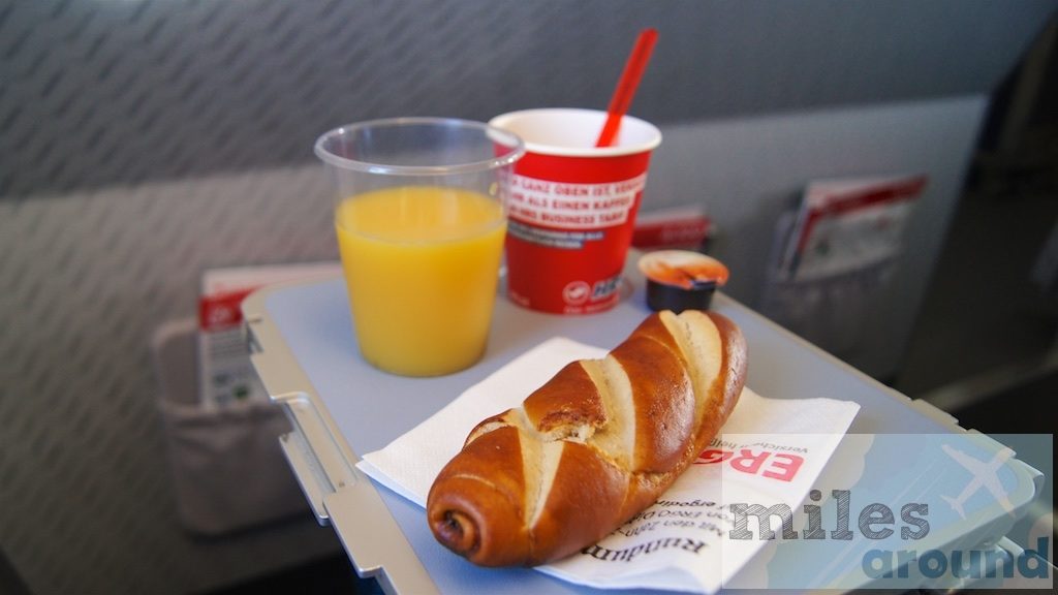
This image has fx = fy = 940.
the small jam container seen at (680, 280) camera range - 44 centimetres
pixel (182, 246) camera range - 51 centimetres
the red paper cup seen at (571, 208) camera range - 42 centimetres
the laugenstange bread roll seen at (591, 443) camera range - 31 centimetres
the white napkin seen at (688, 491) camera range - 33 centimetres
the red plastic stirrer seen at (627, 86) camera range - 42 centimetres
